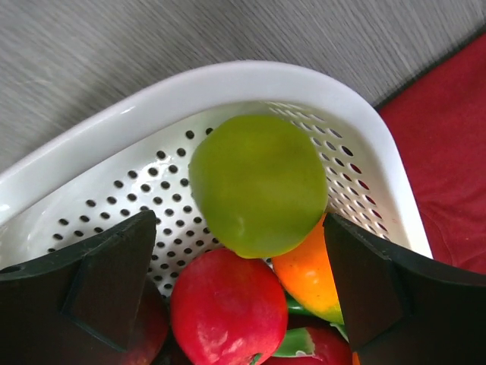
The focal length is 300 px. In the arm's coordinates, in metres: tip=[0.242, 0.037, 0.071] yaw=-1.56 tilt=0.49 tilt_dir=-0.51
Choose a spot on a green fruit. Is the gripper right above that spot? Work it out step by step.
Green fruit: pixel (257, 176)
Spot straight below the gripper: (238, 218)
Error right in the image ≈ 0.006 m
Error up in the image ≈ 0.027 m
Image right, in the arm's axes = (cos(yaw), sin(yaw)) = (cos(-1.56), sin(-1.56)) = (0.011, -1.000)
Image up, in the arm's axes = (-sin(yaw), cos(yaw)) = (1.000, 0.011)
Move = error right × image right + error up × image up = 0.006 × (0.011, -1.000) + 0.027 × (1.000, 0.011) = (0.027, -0.006) m
New position = tip + move = (0.242, 0.037) + (0.027, -0.006) = (0.269, 0.031) m
Distance to move = √(0.027² + (-0.006)²) = 0.028 m
Lined up (within 0.02 m)? 0.028 ≥ 0.02, so no
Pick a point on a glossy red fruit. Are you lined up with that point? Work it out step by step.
Glossy red fruit: pixel (228, 304)
Spot straight below the gripper: (238, 218)
Error right in the image ≈ -0.007 m
Error up in the image ≈ -0.053 m
Image right, in the arm's axes = (cos(yaw), sin(yaw)) = (cos(-1.56), sin(-1.56)) = (0.011, -1.000)
Image up, in the arm's axes = (-sin(yaw), cos(yaw)) = (1.000, 0.011)
Move = error right × image right + error up × image up = -0.007 × (0.011, -1.000) + (-0.053) × (1.000, 0.011) = (-0.053, 0.006) m
New position = tip + move = (0.242, 0.037) + (-0.053, 0.006) = (0.189, 0.043) m
Distance to move = √((-0.053)² + 0.006²) = 0.053 m
Lined up (within 0.02 m)? 0.053 ≥ 0.02, so no
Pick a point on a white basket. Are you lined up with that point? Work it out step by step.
White basket: pixel (118, 165)
Spot straight below the gripper: (238, 218)
Error right in the image ≈ -0.060 m
Error up in the image ≈ 0.013 m
Image right, in the arm's axes = (cos(yaw), sin(yaw)) = (cos(-1.56), sin(-1.56)) = (0.011, -1.000)
Image up, in the arm's axes = (-sin(yaw), cos(yaw)) = (1.000, 0.011)
Move = error right × image right + error up × image up = -0.060 × (0.011, -1.000) + 0.013 × (1.000, 0.011) = (0.012, 0.060) m
New position = tip + move = (0.242, 0.037) + (0.012, 0.060) = (0.254, 0.097) m
Distance to move = √(0.012² + 0.060²) = 0.061 m
Lined up (within 0.02 m)? 0.061 ≥ 0.02, so no
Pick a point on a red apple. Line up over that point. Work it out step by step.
Red apple: pixel (150, 330)
Spot straight below the gripper: (238, 218)
Error right in the image ≈ -0.051 m
Error up in the image ≈ -0.069 m
Image right, in the arm's axes = (cos(yaw), sin(yaw)) = (cos(-1.56), sin(-1.56)) = (0.011, -1.000)
Image up, in the arm's axes = (-sin(yaw), cos(yaw)) = (1.000, 0.011)
Move = error right × image right + error up × image up = -0.051 × (0.011, -1.000) + (-0.069) × (1.000, 0.011) = (-0.070, 0.050) m
New position = tip + move = (0.242, 0.037) + (-0.070, 0.050) = (0.172, 0.087) m
Distance to move = √((-0.070)² + 0.050²) = 0.086 m
Lined up to begin with (within 0.02 m)? 0.086 ≥ 0.02, so no
